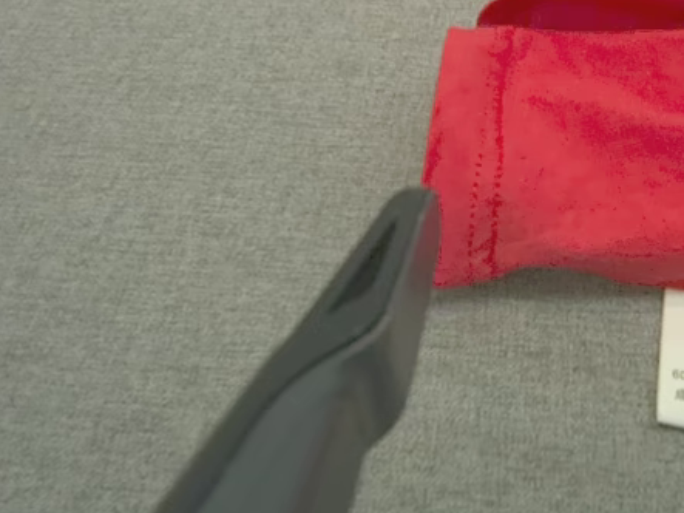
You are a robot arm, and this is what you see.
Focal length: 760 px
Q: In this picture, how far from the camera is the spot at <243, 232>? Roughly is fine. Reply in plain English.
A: It's about 203 mm away.
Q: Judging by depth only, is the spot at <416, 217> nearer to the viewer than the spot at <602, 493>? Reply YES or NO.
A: YES
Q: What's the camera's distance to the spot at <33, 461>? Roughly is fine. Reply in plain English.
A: Depth: 185 mm.
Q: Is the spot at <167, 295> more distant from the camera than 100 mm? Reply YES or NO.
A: YES
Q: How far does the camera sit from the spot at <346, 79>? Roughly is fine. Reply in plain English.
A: About 227 mm.
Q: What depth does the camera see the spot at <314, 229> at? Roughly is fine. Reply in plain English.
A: I'd say 199 mm.
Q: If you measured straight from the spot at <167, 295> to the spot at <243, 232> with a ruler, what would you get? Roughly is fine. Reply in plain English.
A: Roughly 23 mm.
